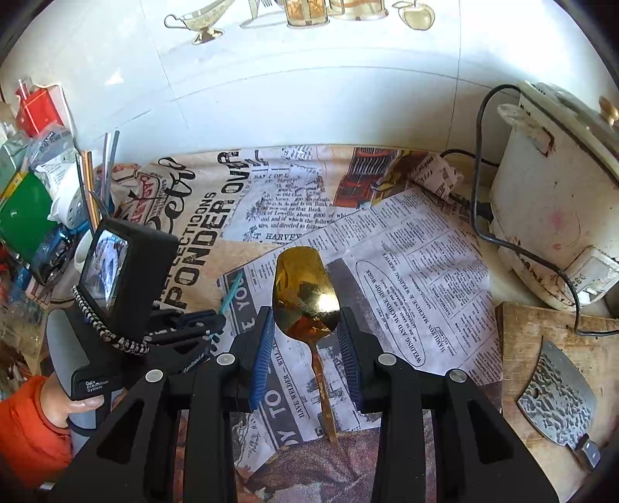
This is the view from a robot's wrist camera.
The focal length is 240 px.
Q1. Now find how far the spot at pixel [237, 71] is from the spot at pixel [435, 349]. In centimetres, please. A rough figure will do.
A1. 43cm.

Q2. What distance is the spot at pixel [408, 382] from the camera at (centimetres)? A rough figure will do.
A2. 6cm.

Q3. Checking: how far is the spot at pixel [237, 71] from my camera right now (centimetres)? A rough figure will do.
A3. 26cm.

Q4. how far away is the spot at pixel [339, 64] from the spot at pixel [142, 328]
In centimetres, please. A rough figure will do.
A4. 35cm.

